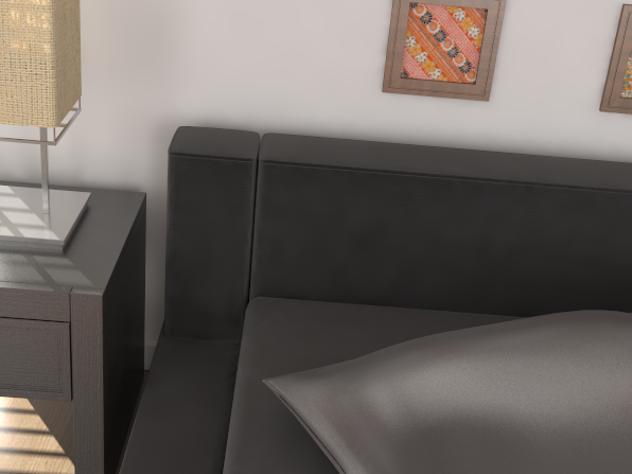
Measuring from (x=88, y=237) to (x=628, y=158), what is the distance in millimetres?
1020

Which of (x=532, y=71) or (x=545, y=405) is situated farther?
(x=532, y=71)

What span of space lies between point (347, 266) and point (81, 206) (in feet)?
1.59

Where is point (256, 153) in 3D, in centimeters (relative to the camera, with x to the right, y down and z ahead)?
(-10, -15, 164)

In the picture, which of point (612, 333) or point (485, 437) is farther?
point (612, 333)

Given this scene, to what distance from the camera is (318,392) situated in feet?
4.36

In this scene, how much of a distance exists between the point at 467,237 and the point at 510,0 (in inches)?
17.0

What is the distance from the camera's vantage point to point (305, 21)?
1.69 meters

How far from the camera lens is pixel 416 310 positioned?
1710 mm

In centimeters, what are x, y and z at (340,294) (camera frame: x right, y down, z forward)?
(5, 10, 173)

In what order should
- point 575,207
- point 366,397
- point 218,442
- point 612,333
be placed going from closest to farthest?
point 366,397
point 612,333
point 218,442
point 575,207

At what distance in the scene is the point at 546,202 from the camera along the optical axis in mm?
1642

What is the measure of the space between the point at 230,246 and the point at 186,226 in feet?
0.29

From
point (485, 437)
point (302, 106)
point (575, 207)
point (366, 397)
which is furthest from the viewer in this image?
point (302, 106)

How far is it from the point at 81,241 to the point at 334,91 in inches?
21.2

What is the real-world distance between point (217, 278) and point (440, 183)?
1.43ft

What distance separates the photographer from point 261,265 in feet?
5.58

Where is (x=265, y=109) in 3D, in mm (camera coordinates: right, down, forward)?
(-95, -240, 1766)

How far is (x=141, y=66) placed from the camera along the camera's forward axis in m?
1.73

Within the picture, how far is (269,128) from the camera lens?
5.85 ft

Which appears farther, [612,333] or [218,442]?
[218,442]

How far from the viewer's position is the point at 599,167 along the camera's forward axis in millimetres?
1695

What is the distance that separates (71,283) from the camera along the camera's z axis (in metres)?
1.46
